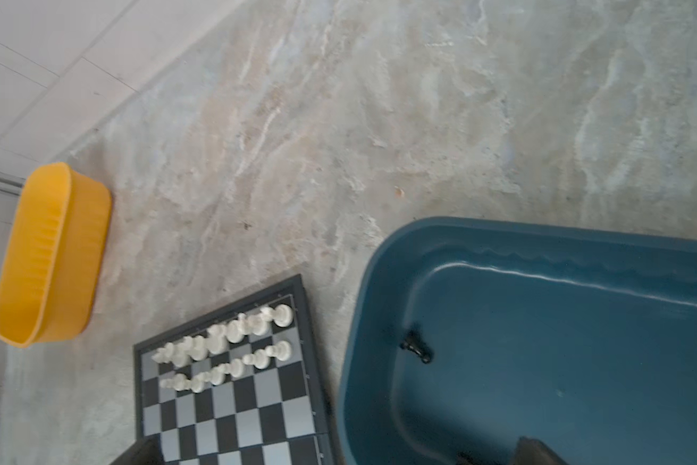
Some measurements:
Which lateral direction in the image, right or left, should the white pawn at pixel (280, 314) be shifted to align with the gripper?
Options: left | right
right
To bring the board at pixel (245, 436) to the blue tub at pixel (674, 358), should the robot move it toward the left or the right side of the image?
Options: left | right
right
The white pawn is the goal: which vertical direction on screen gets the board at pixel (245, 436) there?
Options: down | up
up
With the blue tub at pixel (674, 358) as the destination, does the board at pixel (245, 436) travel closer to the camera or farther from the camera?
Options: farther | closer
closer
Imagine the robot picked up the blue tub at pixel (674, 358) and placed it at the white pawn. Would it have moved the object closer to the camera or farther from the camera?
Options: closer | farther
farther
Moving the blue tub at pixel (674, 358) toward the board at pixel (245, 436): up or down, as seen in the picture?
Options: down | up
down
